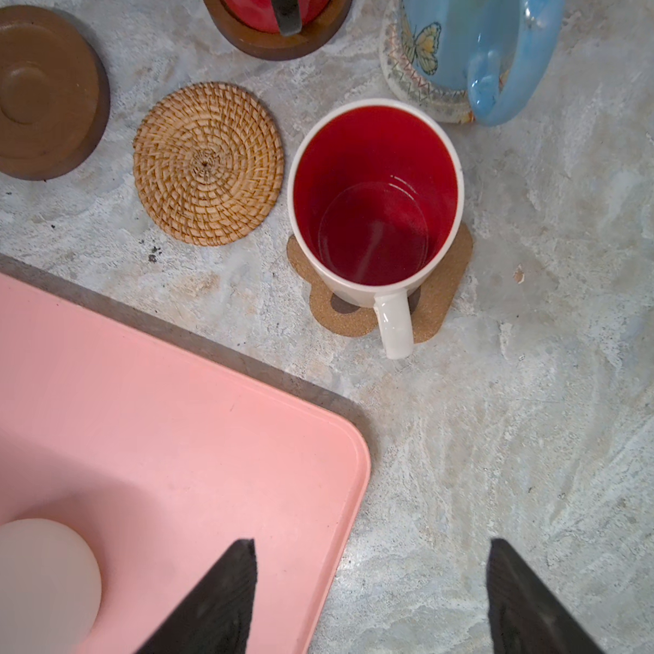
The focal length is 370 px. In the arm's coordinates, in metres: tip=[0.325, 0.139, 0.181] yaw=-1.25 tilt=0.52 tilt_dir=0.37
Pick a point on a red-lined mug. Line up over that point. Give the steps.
Red-lined mug: at (375, 192)
Spot straight below the gripper: (364, 444)
Offset right in the picture ≈ 0.008 m
Offset up in the picture ≈ 0.157 m
Picture right, in the arm's axes = (cos(yaw), sin(yaw)) = (cos(-1.25), sin(-1.25)) = (0.315, -0.949)
Picture up, in the arm's axes = (-sin(yaw), cos(yaw)) = (0.949, 0.315)
Move = offset right * picture right + offset up * picture up = 0.008 * (0.315, -0.949) + 0.157 * (0.949, 0.315) = (0.152, 0.042) m
Goal = tip + move = (0.325, 0.139) + (0.152, 0.042) = (0.477, 0.181) m
Distance to move = sqrt(0.152^2 + 0.042^2) = 0.158 m
Lined up already (within 0.02 m)? 0.158 >= 0.02, so no
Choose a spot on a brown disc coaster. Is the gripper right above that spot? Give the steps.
Brown disc coaster: at (208, 146)
Spot straight below the gripper: (364, 444)
Offset right in the picture ≈ -0.110 m
Offset up in the picture ≈ 0.196 m
Picture right, in the arm's axes = (cos(yaw), sin(yaw)) = (cos(-1.25), sin(-1.25)) = (0.315, -0.949)
Picture up, in the arm's axes = (-sin(yaw), cos(yaw)) = (0.949, 0.315)
Move = offset right * picture right + offset up * picture up = -0.110 * (0.315, -0.949) + 0.196 * (0.949, 0.315) = (0.151, 0.166) m
Goal = tip + move = (0.325, 0.139) + (0.151, 0.166) = (0.476, 0.305) m
Distance to move = sqrt(0.151^2 + 0.166^2) = 0.224 m
Lined up (within 0.02 m)? 0.224 >= 0.02, so no
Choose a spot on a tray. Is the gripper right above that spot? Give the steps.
Tray: at (26, 407)
Spot straight below the gripper: (364, 444)
Offset right in the picture ≈ -0.244 m
Offset up in the picture ≈ 0.023 m
Picture right, in the arm's axes = (cos(yaw), sin(yaw)) = (cos(-1.25), sin(-1.25)) = (0.315, -0.949)
Picture up, in the arm's axes = (-sin(yaw), cos(yaw)) = (0.949, 0.315)
Move = offset right * picture right + offset up * picture up = -0.244 * (0.315, -0.949) + 0.023 * (0.949, 0.315) = (-0.055, 0.239) m
Goal = tip + move = (0.325, 0.139) + (-0.055, 0.239) = (0.270, 0.378) m
Distance to move = sqrt((-0.055)^2 + 0.239^2) = 0.245 m
Lined up (within 0.02 m)? 0.245 >= 0.02, so no
